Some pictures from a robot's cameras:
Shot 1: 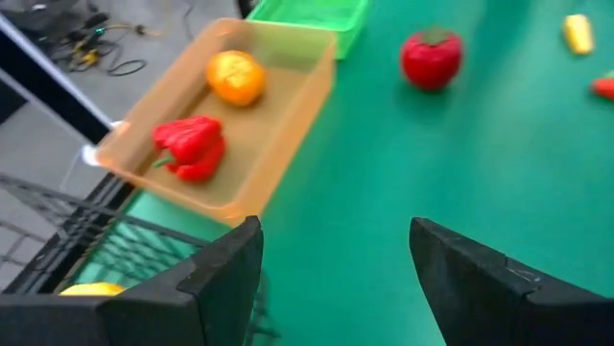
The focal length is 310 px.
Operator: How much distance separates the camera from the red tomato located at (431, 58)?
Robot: 33.5 centimetres
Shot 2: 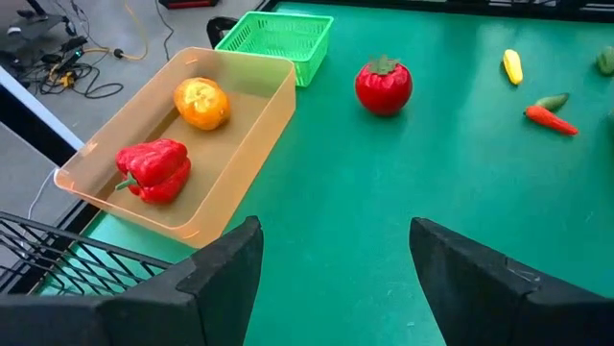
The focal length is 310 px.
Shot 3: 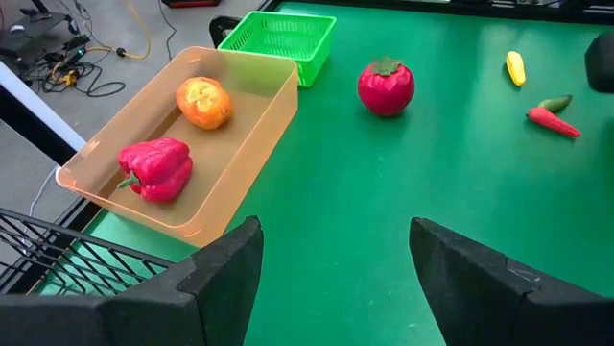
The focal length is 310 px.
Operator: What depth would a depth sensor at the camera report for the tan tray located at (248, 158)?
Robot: 34.0 centimetres
